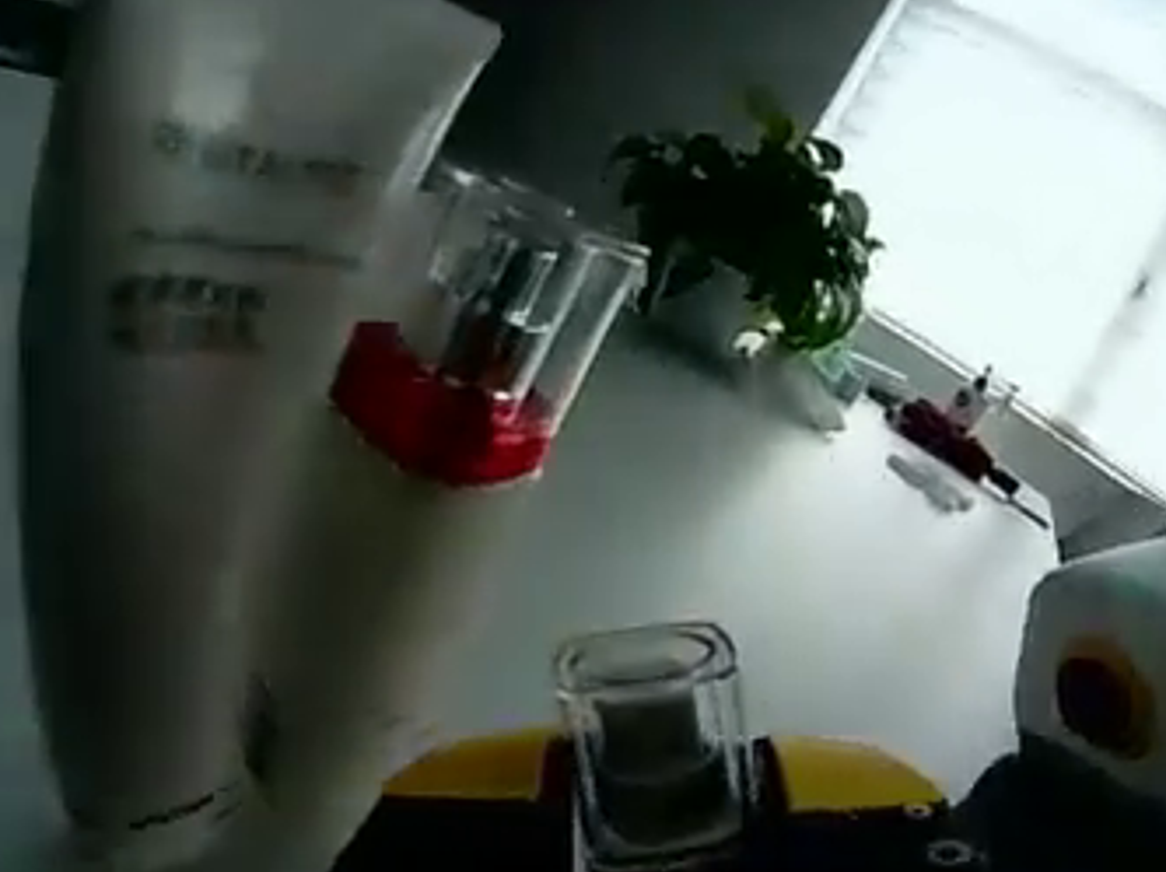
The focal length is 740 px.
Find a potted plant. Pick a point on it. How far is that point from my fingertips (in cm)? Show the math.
Where the fingertips would meet: pixel (660, 684), depth ≈ 12.4 cm
Potted plant: pixel (751, 225), depth ≈ 90.2 cm
Ahead = object depth − fingertip depth = 90.2 − 12.4 = 77.8 cm
Right of the fingertips ≈ 9.7 cm
Down from the fingertips ≈ -26.7 cm
Total distance = √(ahead² + right² + down²) = √(77.8² + 9.7² + (-26.7)²) = 82.8 cm
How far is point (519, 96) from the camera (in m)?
2.85
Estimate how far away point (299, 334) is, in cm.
9.2
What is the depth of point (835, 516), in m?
0.63
